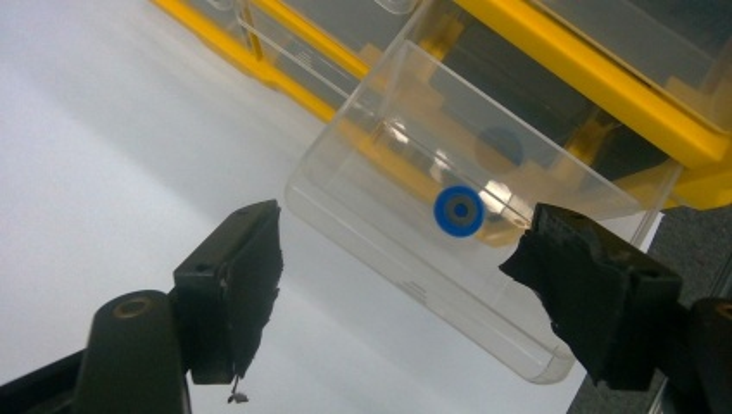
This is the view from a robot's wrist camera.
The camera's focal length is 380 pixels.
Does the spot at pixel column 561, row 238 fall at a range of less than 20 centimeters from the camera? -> Yes.
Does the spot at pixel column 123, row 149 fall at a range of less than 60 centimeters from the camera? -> Yes.
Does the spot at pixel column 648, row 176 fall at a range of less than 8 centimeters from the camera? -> No.
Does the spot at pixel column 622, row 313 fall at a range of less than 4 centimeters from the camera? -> No.
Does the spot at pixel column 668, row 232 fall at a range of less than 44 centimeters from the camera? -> No.
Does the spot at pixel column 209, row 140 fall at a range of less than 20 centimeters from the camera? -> No.
